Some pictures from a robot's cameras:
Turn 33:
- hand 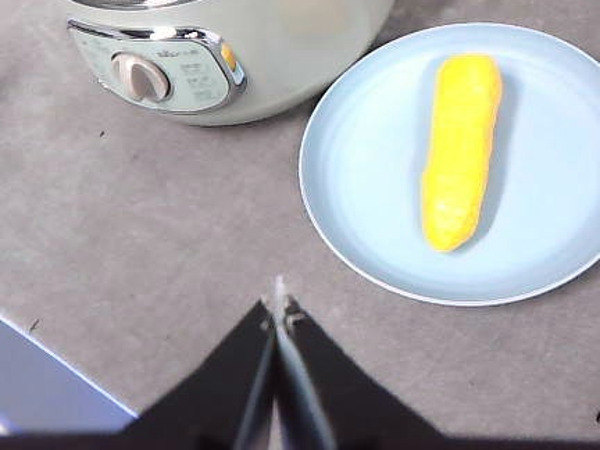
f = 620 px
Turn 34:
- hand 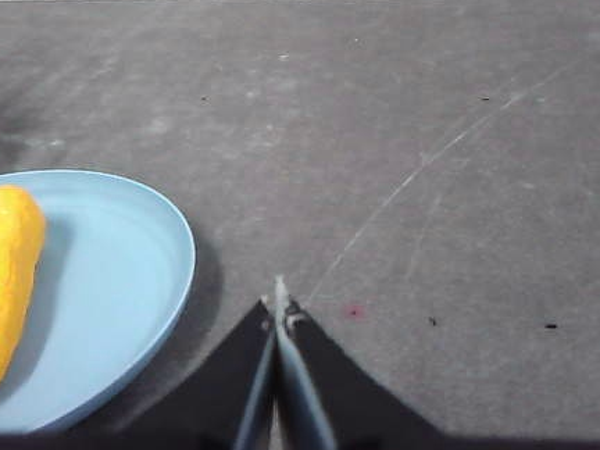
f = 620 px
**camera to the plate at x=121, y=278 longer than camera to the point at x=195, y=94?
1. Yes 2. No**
2. No

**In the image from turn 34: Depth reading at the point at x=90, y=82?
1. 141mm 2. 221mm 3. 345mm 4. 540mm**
4. 540mm

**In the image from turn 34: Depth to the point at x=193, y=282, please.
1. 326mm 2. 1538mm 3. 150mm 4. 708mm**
1. 326mm

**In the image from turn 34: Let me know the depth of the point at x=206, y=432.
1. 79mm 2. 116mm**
1. 79mm

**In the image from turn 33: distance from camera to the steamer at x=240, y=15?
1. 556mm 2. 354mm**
2. 354mm

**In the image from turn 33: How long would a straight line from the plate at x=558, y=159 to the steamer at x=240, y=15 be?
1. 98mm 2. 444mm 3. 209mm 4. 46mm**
3. 209mm

